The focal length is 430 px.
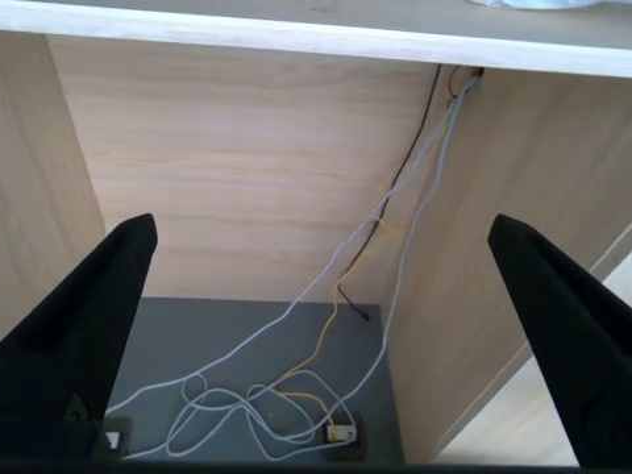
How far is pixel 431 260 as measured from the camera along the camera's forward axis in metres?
0.951

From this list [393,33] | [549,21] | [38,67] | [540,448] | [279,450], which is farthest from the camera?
[279,450]

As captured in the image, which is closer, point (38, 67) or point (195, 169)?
point (38, 67)

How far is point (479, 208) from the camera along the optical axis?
768 millimetres

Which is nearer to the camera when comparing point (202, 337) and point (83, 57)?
point (83, 57)

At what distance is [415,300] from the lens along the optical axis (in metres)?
1.026

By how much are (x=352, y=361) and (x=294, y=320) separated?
19.4 centimetres

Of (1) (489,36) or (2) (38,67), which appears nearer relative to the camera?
(1) (489,36)

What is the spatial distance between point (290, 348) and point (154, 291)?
1.375 ft

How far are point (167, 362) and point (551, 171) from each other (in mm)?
961

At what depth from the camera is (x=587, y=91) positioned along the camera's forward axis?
0.544m

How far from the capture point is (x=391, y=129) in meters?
0.909

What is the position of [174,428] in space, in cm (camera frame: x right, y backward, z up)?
(-33.6, -103.1, -45.8)

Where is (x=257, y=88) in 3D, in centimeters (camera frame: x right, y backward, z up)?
(-11.1, -84.2, 27.9)

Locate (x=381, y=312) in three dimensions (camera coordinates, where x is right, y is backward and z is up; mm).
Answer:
(188, -1283, -222)

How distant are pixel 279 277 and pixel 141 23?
3.273 feet

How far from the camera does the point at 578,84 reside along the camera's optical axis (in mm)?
561

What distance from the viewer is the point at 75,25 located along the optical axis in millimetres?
243

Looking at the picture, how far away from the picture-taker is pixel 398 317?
113.4 centimetres

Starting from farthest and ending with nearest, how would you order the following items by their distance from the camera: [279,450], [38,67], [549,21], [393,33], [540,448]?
[279,450], [540,448], [38,67], [549,21], [393,33]

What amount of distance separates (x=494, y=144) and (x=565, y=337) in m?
0.700

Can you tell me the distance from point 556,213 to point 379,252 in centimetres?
58.6

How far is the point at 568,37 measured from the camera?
276 millimetres
